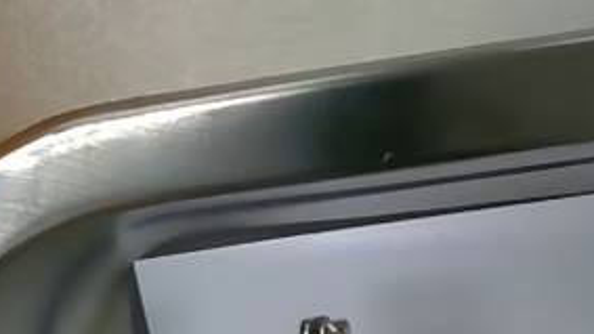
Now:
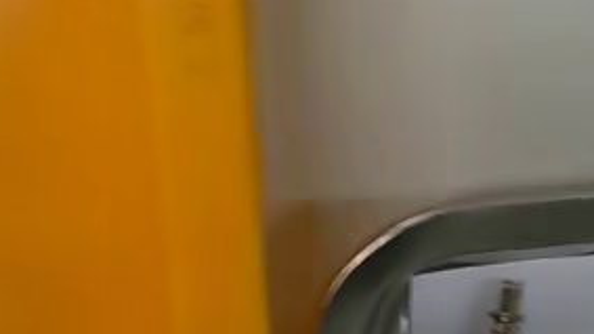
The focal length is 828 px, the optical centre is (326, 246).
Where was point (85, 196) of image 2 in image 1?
out of view
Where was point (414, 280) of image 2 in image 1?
[154, 266]
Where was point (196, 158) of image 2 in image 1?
out of view
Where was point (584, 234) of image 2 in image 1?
[381, 150]
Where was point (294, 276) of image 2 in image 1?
out of view
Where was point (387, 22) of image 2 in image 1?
out of view
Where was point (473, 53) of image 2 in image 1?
out of view
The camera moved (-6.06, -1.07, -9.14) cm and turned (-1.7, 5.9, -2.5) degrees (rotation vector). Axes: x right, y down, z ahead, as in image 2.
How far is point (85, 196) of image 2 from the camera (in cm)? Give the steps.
In image 1: out of view, so can't triangulate
Depth by eye ≈ 20.0 cm
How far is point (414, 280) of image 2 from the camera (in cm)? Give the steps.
In image 1: (154, 266)
Lens distortion: small
Without the rotation = (154, 266) rotated by (1.7, -5.9, 2.5) degrees = (63, 232)
Parallax in x = 63 - 414 = -351 px
Pixels from centre = 63 - 326 = -263 px
Depth = (focal length × move right - pixels from centre × move ahead) / parallax = (828 × (-6.06) - (-263) × (-9.14)) / (-351) = (-5017.68 - 2403.82) / (-351) = -7421.5 / (-351) = 21.1 cm
